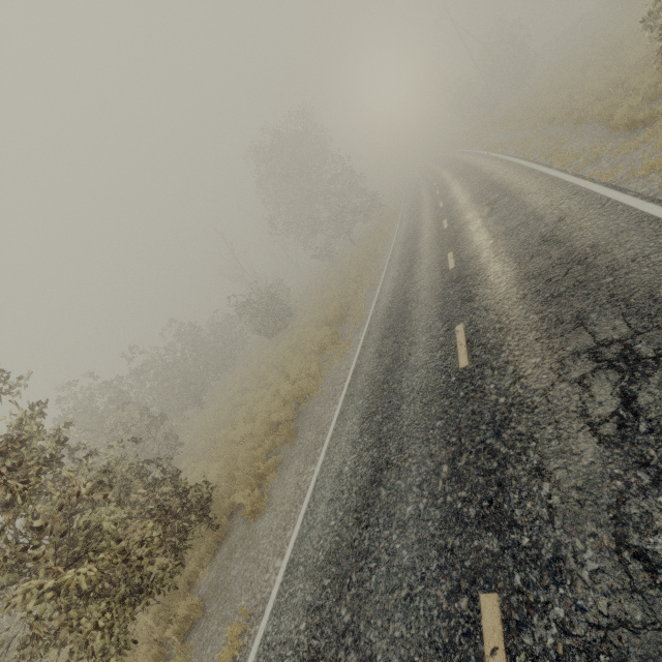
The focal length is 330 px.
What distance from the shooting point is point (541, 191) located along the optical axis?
9.72 m

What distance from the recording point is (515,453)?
392cm

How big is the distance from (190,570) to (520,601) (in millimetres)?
7983

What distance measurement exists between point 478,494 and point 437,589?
1071mm

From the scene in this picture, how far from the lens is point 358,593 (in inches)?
159

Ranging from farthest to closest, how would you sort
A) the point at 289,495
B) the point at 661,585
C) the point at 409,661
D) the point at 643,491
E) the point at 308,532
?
1. the point at 289,495
2. the point at 308,532
3. the point at 409,661
4. the point at 643,491
5. the point at 661,585

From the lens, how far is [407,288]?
1180 centimetres

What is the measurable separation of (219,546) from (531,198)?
12.8m

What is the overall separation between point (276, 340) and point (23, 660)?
1951 centimetres

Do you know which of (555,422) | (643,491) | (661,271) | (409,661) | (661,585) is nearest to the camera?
(661,585)

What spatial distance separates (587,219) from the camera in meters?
6.81

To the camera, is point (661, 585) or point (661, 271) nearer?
point (661, 585)

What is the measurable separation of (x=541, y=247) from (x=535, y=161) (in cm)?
808

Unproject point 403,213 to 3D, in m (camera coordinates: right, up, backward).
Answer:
(6.20, 9.98, -28.14)

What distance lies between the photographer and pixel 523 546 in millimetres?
3133

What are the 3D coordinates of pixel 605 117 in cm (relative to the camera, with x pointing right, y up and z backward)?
(826, 643, -996)

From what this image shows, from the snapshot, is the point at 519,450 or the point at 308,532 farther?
the point at 308,532

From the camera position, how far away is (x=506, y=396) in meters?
4.68

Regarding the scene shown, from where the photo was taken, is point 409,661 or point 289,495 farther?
point 289,495

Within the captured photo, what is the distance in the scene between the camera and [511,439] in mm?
4102

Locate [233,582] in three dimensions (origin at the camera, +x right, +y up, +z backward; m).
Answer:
(-1.92, -4.94, -6.49)

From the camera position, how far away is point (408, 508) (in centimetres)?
445
